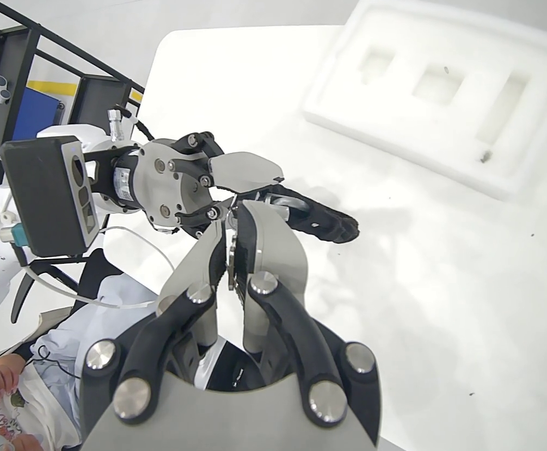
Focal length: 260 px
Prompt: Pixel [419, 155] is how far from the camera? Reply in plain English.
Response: The image puts pixel [419, 155] at a depth of 367 millimetres.

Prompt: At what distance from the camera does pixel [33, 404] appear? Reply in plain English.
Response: The distance between the lens and pixel [33, 404] is 560 millimetres.

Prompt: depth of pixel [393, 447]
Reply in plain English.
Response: The distance between the lens and pixel [393, 447] is 915 millimetres.

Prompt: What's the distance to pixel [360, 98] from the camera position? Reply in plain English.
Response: The z-distance from the camera to pixel [360, 98] is 397 millimetres.

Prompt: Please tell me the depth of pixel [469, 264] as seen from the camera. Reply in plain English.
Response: By my estimate, pixel [469, 264] is 372 millimetres from the camera.

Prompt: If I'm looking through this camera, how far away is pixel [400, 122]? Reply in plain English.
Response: Pixel [400, 122] lies at roughly 377 millimetres from the camera.

